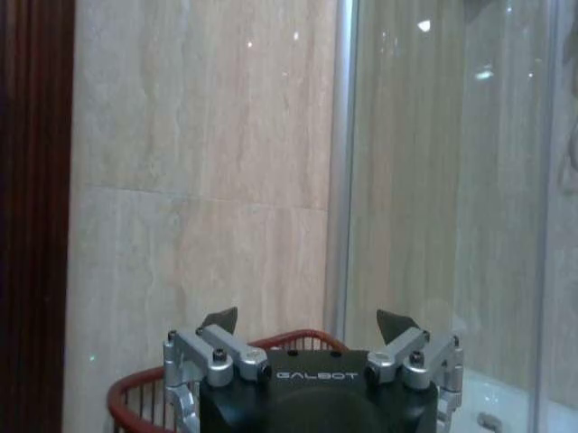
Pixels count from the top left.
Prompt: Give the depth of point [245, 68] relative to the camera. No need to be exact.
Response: 21 in

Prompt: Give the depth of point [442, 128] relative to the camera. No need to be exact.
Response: 23 in

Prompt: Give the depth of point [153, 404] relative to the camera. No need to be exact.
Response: 17 in

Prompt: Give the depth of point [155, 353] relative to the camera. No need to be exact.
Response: 17 in

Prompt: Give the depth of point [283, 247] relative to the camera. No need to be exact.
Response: 23 in

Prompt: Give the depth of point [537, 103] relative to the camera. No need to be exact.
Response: 18 in

